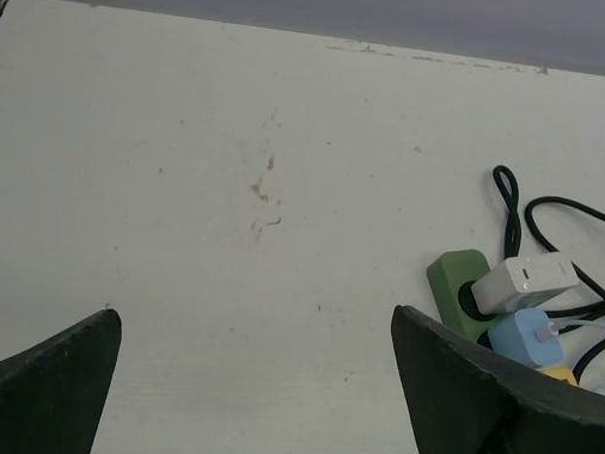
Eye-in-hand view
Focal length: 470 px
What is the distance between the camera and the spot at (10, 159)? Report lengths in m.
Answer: 0.422 m
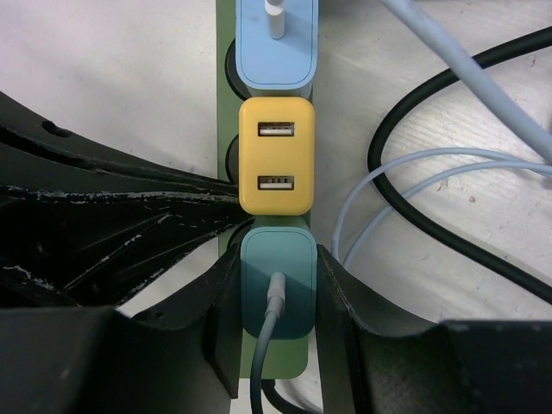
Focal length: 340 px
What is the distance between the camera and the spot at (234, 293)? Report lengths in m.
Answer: 0.111 m
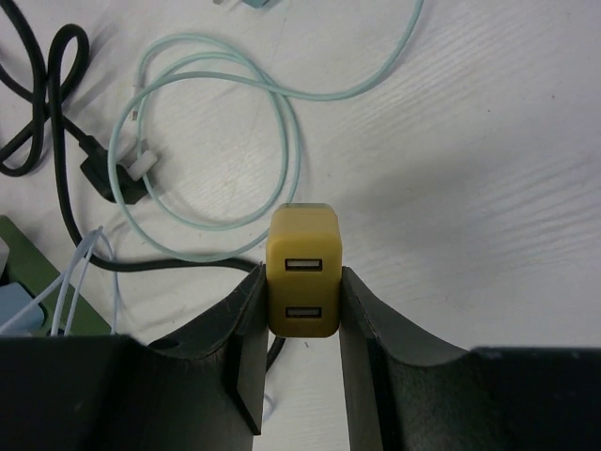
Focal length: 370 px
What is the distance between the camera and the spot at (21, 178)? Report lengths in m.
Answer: 0.314 m
